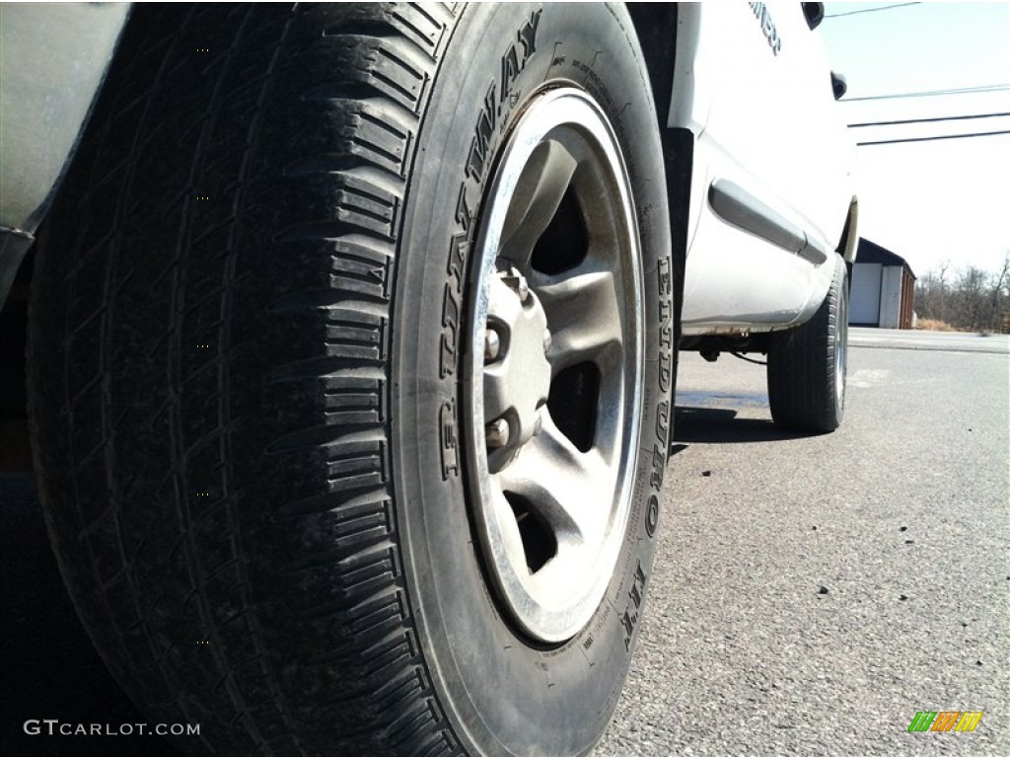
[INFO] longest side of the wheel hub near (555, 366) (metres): 0.4
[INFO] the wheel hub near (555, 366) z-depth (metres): 1.3
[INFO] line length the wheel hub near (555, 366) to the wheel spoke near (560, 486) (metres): 0.1
